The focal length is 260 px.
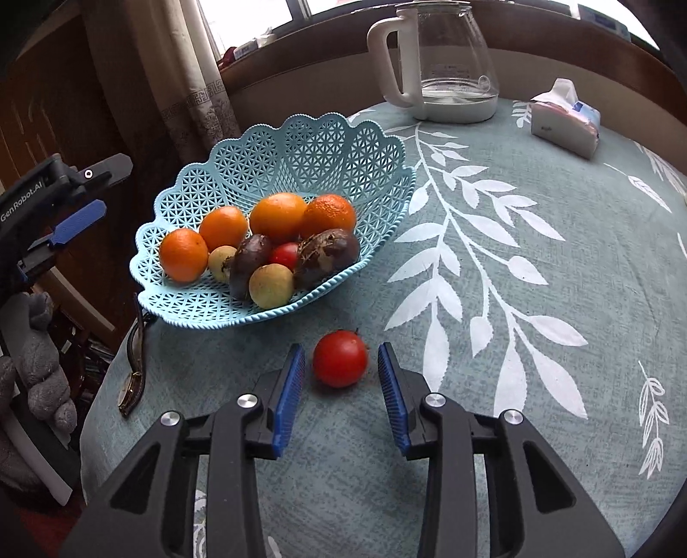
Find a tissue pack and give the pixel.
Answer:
(565, 118)

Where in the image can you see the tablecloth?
[515,344]

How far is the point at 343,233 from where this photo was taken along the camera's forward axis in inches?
5.32

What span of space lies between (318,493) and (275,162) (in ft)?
0.877

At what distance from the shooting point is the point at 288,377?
93 millimetres

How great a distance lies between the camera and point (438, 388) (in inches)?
4.48

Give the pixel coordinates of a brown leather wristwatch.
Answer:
[134,365]

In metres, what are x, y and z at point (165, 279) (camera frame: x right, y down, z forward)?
(-0.129, -0.003, 0.163)

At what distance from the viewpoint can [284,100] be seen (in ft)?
2.144

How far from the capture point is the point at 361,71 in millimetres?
484

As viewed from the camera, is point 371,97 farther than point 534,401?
Yes

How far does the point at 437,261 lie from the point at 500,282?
0.042 metres

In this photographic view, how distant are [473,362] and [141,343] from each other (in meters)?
0.225

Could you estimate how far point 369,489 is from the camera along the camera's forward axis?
89 mm

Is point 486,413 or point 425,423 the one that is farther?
point 486,413

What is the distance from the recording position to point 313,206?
16.2 centimetres

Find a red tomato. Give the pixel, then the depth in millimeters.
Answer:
(340,359), 113 millimeters

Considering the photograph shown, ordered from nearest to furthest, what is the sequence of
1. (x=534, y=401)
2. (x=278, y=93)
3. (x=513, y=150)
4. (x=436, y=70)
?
1. (x=534, y=401)
2. (x=513, y=150)
3. (x=436, y=70)
4. (x=278, y=93)

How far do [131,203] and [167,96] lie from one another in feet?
2.618

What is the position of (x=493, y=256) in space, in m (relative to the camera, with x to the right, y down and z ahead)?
(0.097, -0.017, 0.149)

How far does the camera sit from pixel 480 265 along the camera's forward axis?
0.487 feet

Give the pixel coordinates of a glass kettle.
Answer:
(434, 60)
